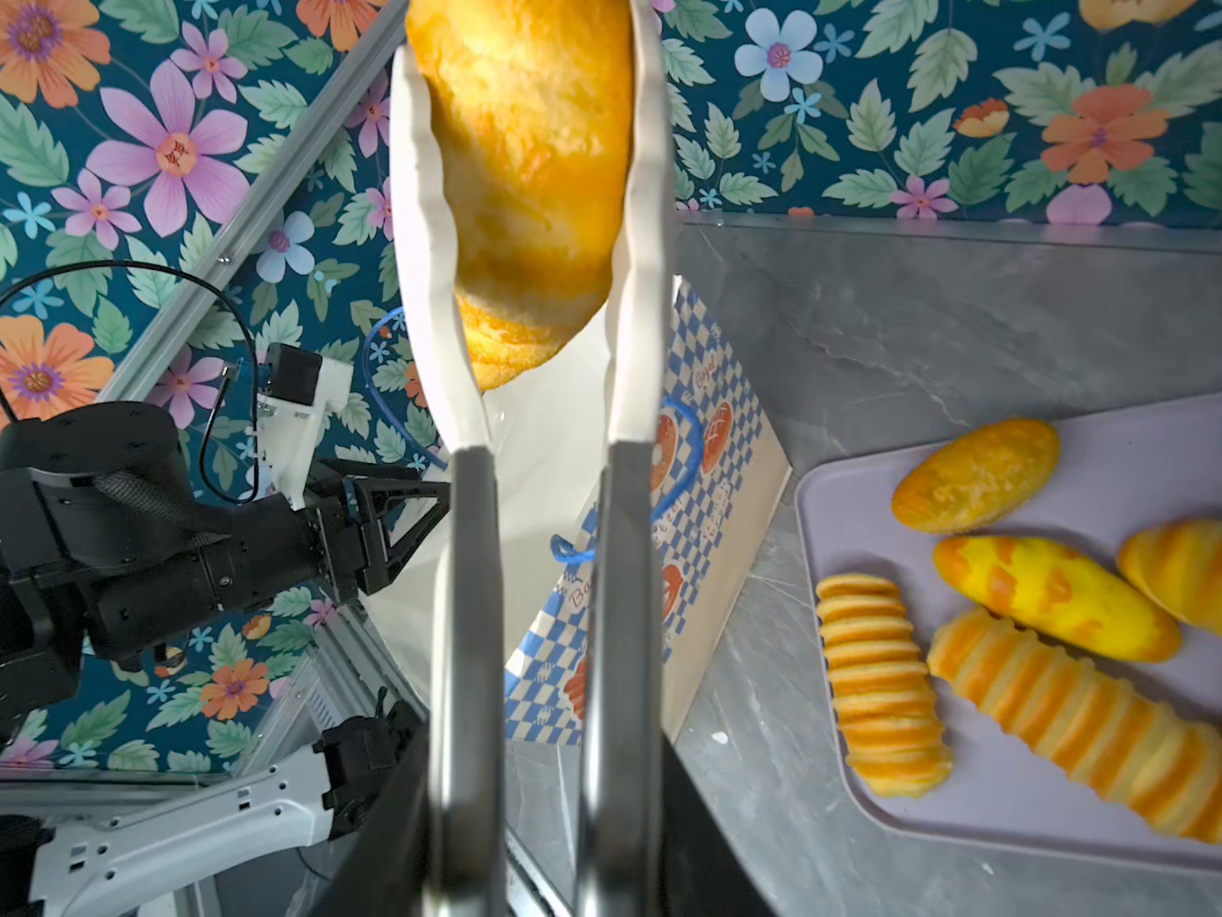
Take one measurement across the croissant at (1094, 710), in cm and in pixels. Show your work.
Real span ≈ 6.1 cm
Edge pixels: (1063, 769), (1113, 678)
Span in the image = √((1113 − 1063)² + (769 − 678)²) = 104 px
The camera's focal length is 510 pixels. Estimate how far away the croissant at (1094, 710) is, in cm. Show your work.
Depth = focal length × real span / span in the image = 510 × 6.1 / 104 = 29.9 cm
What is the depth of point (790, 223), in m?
0.649
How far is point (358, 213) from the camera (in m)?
0.657
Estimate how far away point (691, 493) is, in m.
0.363
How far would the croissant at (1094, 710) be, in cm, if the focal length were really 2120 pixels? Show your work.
Depth = focal length × real span / span in the image = 2120 × 6.1 / 104 = 124.3 cm
